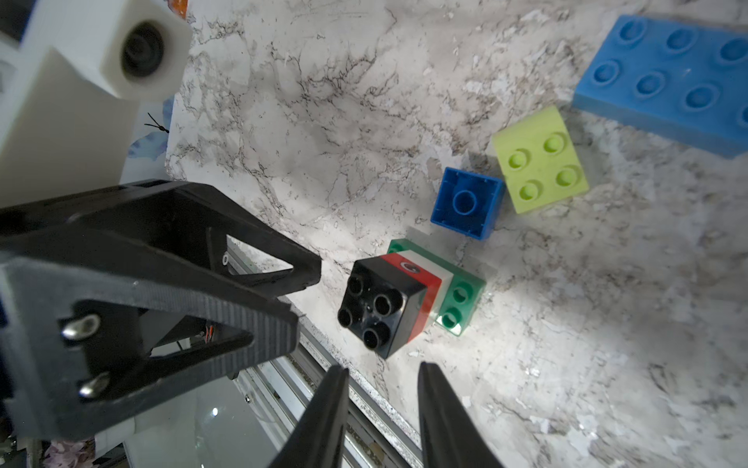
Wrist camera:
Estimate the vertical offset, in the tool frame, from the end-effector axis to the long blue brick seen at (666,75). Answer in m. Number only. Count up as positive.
0.094
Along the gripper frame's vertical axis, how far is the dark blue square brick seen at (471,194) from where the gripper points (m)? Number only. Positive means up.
0.040
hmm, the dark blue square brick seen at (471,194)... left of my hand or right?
right
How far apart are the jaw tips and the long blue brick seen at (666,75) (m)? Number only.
0.160
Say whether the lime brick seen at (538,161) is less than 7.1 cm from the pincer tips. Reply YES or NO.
NO
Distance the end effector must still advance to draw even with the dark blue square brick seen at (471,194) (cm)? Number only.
7.9
